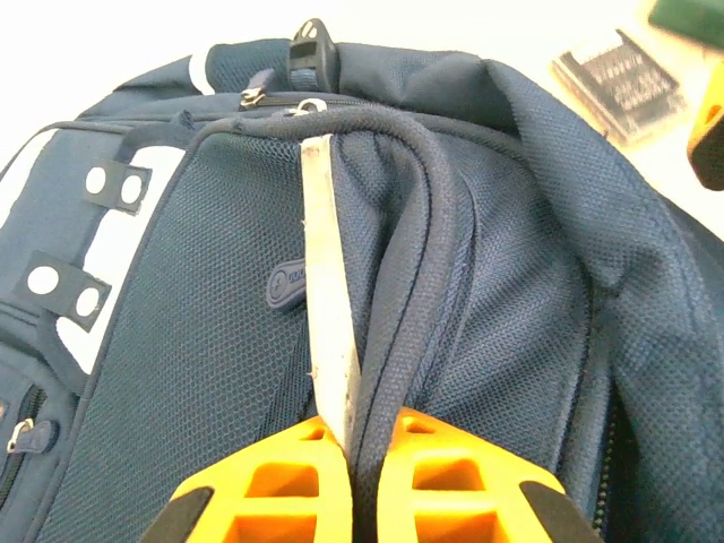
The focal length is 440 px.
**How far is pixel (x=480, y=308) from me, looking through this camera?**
Pixel (x=480, y=308) sits about 100 mm away.

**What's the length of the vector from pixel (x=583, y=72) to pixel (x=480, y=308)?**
I get 295 mm.

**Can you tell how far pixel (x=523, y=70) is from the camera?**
Somewhere near 325 mm.

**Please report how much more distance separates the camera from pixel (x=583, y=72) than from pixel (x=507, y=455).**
Approximately 246 mm.

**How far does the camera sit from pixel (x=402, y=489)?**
Approximately 61 mm.

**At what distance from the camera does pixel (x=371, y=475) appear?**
68 mm, roughly.

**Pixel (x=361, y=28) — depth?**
That's 370 mm.

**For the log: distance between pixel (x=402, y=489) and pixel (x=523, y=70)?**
The distance is about 339 mm.

